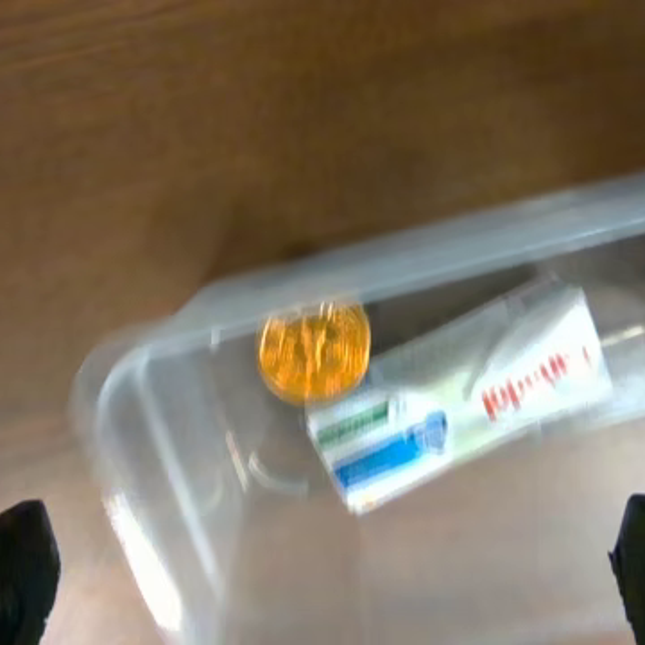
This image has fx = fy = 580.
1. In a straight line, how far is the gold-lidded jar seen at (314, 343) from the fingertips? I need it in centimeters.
My estimate: 11.4 cm.
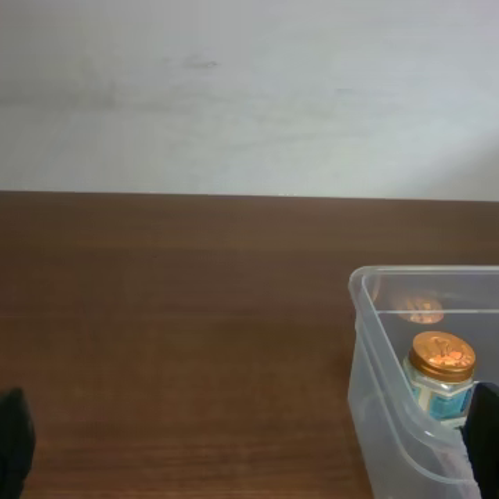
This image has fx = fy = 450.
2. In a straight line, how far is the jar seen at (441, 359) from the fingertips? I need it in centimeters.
My estimate: 21.1 cm.
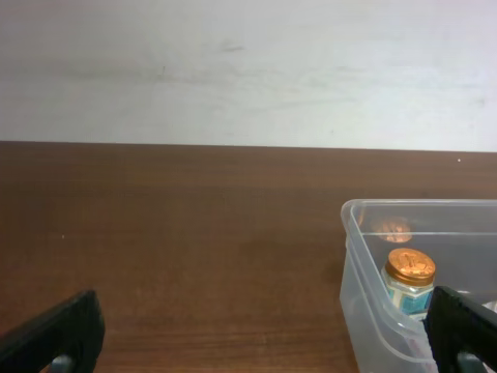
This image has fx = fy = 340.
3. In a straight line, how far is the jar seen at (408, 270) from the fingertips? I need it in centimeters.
My estimate: 20.9 cm.
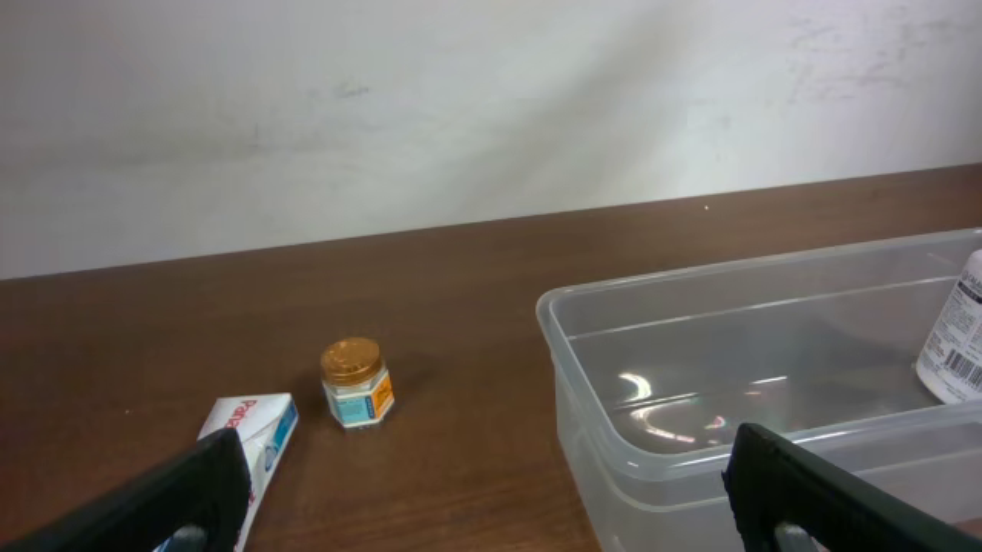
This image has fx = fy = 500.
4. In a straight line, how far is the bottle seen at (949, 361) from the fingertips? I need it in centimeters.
My estimate: 37.3 cm.
